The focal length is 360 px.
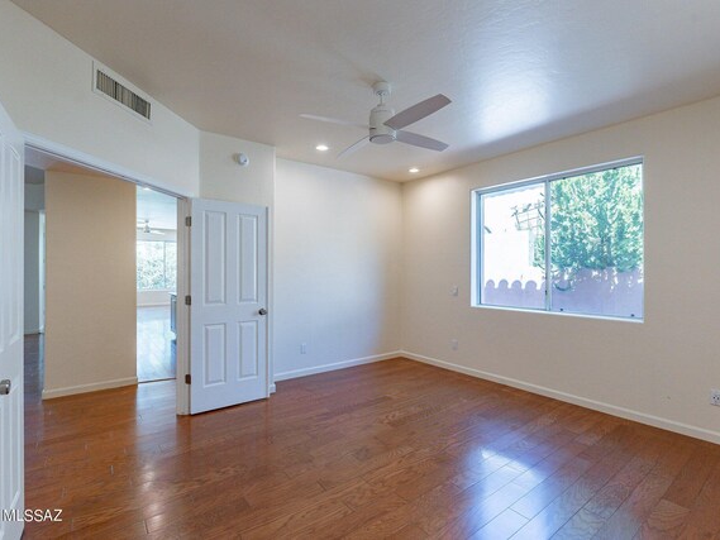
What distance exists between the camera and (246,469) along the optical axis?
2528 mm

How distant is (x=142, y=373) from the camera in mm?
4797

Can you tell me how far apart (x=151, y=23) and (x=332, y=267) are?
3.37 meters

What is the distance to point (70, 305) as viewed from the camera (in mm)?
4028

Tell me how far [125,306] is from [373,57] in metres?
4.00

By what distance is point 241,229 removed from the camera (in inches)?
150

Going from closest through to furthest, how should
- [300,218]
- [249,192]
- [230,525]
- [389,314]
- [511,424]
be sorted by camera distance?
[230,525] < [511,424] < [249,192] < [300,218] < [389,314]

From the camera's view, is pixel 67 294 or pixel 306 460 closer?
pixel 306 460

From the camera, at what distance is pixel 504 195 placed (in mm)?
4619

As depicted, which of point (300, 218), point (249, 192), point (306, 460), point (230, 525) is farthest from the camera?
point (300, 218)

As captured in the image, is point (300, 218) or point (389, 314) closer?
point (300, 218)

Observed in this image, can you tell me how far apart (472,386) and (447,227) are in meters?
2.13

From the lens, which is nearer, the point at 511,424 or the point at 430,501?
the point at 430,501

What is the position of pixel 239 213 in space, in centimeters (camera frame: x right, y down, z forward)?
(-127, -60, 380)

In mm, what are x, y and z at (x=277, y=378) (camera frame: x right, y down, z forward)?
(-1029, 1358, 4510)

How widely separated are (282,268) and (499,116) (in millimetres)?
2910

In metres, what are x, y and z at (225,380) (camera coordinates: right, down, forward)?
(-1.38, 1.13, 3.70)

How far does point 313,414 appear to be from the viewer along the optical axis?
11.6 feet

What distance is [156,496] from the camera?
222 centimetres

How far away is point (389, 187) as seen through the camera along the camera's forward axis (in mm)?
5633

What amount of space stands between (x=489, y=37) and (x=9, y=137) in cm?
253

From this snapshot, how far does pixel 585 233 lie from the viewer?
381cm

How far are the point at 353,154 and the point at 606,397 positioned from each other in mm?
3691
